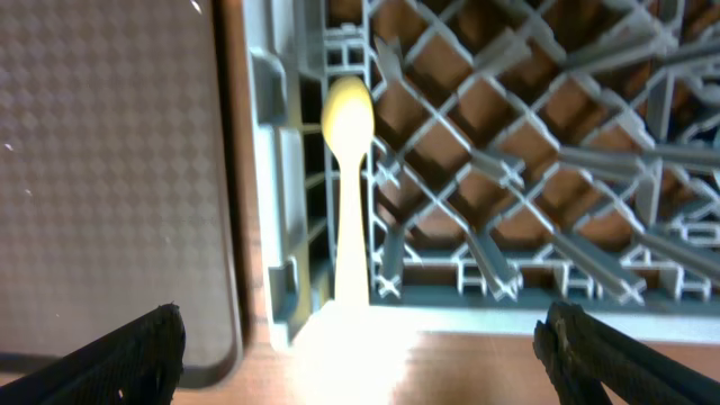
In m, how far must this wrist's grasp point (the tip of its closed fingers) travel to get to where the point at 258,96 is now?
0.112

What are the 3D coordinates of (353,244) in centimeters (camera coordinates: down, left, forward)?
(2.9, 0.2, 24.2)

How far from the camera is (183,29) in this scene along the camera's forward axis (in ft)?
0.832

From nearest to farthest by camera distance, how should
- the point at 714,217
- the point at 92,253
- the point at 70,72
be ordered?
1. the point at 714,217
2. the point at 70,72
3. the point at 92,253

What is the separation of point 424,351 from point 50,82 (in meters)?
0.354

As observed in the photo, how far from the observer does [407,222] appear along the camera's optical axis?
0.808ft

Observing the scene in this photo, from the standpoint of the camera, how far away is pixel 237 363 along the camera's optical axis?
11.72 inches

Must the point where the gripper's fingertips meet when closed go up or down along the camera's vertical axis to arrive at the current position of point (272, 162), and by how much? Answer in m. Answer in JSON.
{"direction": "up", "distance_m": 0.052}

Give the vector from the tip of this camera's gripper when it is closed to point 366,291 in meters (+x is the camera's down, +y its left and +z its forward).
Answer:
(0.026, -0.007, 0.152)

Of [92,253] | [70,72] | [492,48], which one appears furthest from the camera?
[92,253]

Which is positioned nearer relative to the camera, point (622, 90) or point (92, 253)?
point (622, 90)

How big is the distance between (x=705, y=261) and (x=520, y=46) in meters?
0.147

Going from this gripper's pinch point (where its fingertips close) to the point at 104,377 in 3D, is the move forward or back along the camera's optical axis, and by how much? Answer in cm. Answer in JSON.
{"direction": "back", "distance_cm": 2.7}

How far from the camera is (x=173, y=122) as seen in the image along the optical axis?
269 millimetres

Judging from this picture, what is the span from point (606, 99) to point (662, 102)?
30mm

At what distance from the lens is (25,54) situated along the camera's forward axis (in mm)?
274

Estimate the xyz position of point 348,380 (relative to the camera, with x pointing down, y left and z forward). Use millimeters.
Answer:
(147, 7, 297)

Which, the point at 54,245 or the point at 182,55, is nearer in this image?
the point at 182,55

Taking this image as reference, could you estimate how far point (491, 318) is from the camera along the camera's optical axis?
236 millimetres

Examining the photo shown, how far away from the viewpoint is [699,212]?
0.214 metres

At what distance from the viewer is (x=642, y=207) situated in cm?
22.5

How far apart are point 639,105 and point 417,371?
0.780 ft

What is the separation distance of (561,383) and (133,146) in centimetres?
30.3

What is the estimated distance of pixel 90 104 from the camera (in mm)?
275

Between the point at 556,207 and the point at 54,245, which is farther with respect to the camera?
the point at 54,245

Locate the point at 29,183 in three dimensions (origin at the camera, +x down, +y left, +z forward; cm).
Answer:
(-1.4, 26.8, 29.7)

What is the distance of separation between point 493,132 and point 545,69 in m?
0.048
